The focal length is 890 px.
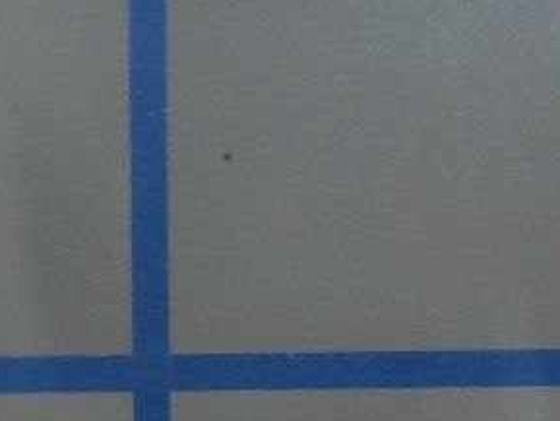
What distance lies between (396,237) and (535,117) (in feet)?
0.170

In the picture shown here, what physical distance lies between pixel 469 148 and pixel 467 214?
1.9 cm

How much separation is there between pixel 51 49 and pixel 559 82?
14.5cm

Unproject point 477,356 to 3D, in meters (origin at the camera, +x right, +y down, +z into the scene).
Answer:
(0.056, 0.041, 0.246)

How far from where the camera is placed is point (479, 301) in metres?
0.249

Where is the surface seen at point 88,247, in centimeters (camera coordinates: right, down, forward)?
(-5.5, 1.1, 26.8)

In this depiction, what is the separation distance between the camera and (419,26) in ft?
0.843

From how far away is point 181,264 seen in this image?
0.262 metres

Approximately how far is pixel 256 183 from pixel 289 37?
42mm

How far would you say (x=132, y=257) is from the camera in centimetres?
26.3

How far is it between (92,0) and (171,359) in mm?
105

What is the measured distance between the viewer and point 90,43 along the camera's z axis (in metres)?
0.271

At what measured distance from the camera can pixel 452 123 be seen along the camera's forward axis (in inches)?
9.99

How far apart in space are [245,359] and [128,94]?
8.3 centimetres

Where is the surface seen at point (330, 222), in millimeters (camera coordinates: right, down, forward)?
(15, 3, 258)

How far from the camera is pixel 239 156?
26.0 cm

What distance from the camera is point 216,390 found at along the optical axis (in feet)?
0.841

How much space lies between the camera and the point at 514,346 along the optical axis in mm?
245
